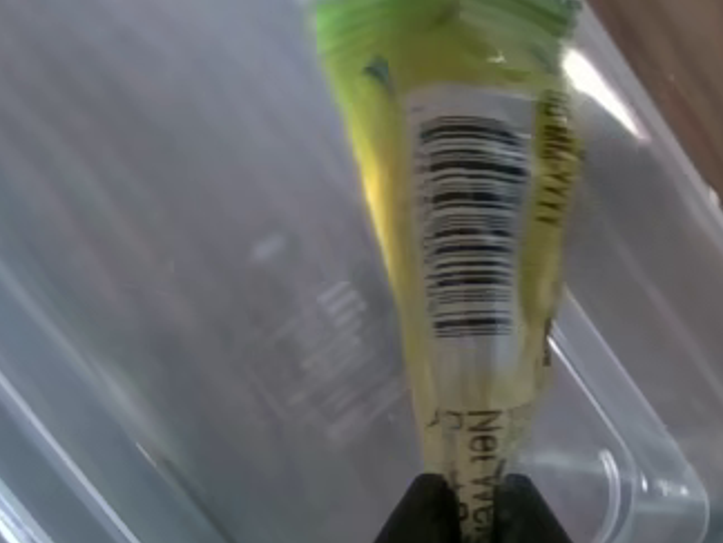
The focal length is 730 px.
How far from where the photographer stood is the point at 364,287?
225 millimetres

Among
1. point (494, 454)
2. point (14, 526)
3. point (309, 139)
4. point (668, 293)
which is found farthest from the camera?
point (668, 293)

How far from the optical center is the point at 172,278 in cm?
21.5

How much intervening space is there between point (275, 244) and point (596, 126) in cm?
12.1

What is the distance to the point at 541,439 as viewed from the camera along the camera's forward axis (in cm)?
23.1

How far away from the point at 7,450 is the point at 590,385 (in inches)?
6.72

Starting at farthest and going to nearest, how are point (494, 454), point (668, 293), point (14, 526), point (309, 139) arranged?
point (668, 293)
point (309, 139)
point (14, 526)
point (494, 454)

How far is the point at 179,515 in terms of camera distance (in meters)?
0.208

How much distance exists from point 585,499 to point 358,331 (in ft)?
0.305

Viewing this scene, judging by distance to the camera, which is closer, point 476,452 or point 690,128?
point 476,452

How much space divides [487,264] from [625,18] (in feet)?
0.709

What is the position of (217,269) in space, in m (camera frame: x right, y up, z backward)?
(-0.040, 0.001, -0.217)

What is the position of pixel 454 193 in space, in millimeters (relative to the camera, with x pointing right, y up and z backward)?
(11, 9, -80)

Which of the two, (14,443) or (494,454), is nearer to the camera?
(494,454)

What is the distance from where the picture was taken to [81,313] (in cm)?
20.9

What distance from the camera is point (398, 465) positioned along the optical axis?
0.220 meters

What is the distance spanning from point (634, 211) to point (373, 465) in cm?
12.6

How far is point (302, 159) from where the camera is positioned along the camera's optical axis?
22.6 centimetres

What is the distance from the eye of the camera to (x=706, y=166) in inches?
10.11

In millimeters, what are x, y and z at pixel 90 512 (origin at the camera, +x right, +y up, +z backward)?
(-71, -64, -205)

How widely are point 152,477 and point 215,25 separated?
0.132 m

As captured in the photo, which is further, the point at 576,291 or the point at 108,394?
the point at 576,291

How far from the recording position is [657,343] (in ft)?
0.799
